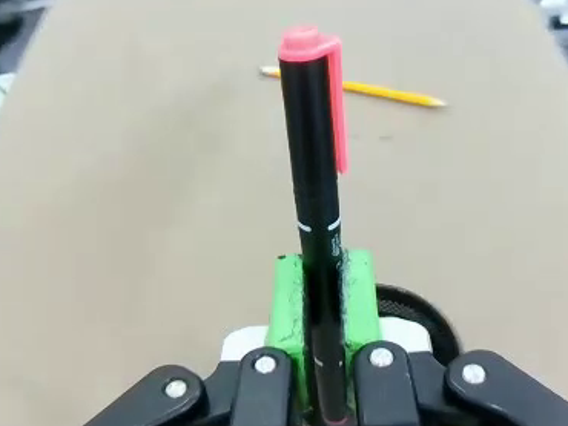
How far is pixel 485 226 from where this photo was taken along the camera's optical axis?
384mm

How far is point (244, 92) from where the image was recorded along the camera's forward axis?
507mm

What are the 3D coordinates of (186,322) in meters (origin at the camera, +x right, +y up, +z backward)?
(-0.068, -0.076, -0.378)

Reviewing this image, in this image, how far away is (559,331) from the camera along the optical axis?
1.076ft

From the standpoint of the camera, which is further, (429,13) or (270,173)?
(429,13)

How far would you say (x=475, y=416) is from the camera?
0.292ft

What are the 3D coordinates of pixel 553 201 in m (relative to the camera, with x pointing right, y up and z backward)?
(0.202, 0.006, -0.386)

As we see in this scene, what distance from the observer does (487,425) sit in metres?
0.09

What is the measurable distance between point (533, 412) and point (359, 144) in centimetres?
37.7

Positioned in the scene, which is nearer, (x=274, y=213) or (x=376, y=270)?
(x=376, y=270)

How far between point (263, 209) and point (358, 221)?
0.07m

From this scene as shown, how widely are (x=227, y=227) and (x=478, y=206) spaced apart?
18.8cm

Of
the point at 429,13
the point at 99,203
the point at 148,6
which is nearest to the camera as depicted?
the point at 99,203

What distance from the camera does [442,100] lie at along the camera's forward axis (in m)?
0.46

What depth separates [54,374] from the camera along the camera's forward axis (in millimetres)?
366

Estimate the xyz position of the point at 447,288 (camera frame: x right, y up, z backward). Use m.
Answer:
(0.109, -0.052, -0.361)

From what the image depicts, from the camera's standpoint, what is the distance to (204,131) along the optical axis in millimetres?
485

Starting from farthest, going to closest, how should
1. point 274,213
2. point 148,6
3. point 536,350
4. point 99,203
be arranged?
1. point 148,6
2. point 99,203
3. point 274,213
4. point 536,350

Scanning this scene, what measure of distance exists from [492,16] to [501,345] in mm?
358

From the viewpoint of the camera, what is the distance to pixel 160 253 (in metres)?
0.41

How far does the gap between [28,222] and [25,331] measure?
0.11 metres

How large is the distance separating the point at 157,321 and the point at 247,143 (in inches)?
6.72

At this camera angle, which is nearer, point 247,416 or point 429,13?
point 247,416
